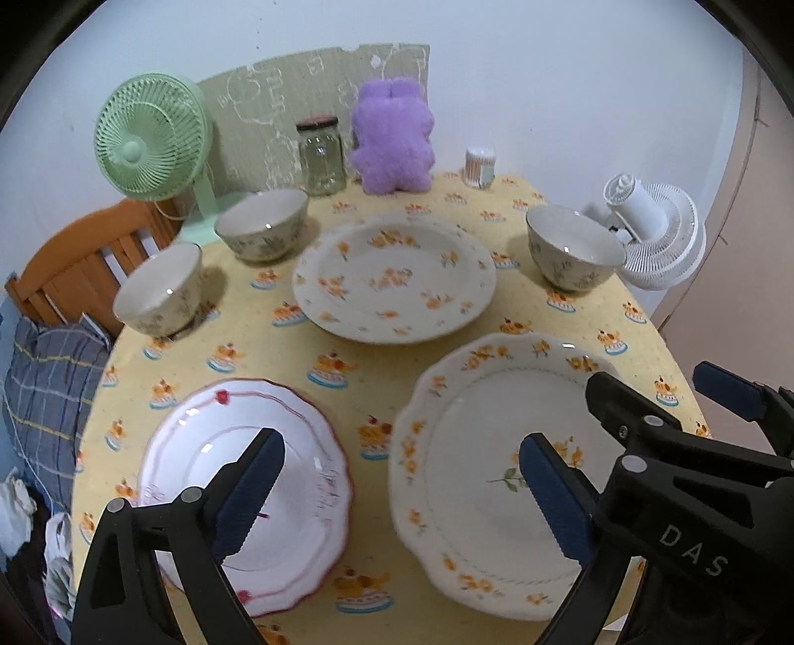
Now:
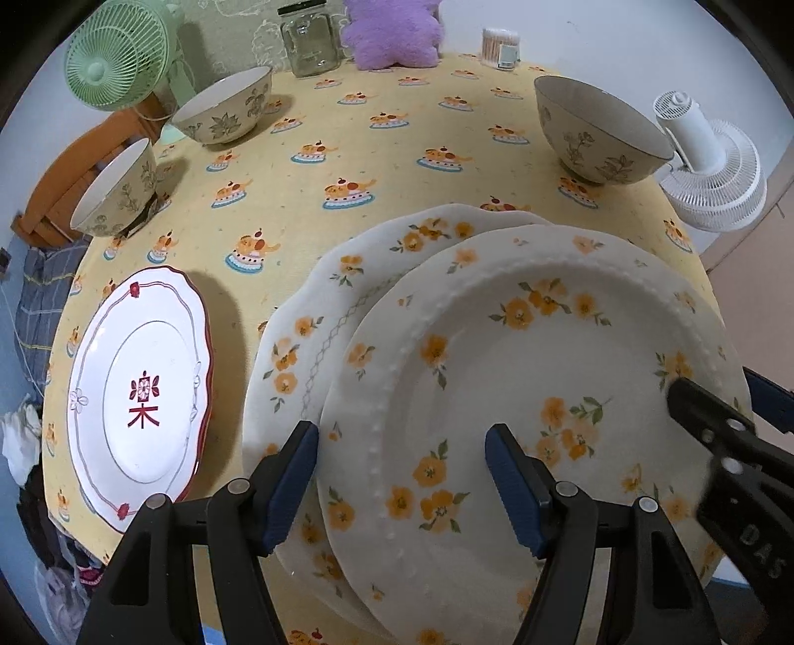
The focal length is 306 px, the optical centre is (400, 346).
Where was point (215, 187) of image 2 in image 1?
[270, 306]
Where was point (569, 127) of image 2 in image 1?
[554, 258]
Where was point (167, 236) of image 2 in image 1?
[228, 347]
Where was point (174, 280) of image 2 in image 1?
[278, 392]
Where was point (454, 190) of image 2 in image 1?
[478, 316]
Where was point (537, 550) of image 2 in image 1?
on the gripper
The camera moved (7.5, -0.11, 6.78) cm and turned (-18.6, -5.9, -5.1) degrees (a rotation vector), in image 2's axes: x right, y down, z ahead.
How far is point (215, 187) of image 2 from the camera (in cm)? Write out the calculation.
Match in image 1: (270, 306)
Lens distortion: too large to triangulate
Depth: about 22.5 cm
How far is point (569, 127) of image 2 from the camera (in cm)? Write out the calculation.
Match in image 1: (554, 258)
Lens distortion: too large to triangulate
Depth: about 14.7 cm
